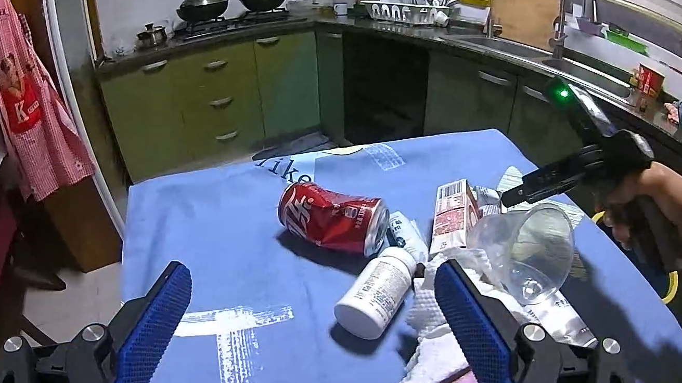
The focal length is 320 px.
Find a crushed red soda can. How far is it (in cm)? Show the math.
Location: (327, 219)
Edge pixels: (325, 247), (338, 193)
Apparent size = √((338 − 325)² + (247 − 193)²) = 56 px
Real size ≈ 5.9 cm
Depth = focal length × real size / apparent size = 320 × 5.9 / 56 = 33.7 cm
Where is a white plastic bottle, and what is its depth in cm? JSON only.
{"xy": [368, 308], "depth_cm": 23.9}
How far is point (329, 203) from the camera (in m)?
0.330
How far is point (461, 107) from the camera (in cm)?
109.5
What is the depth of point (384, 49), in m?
1.365
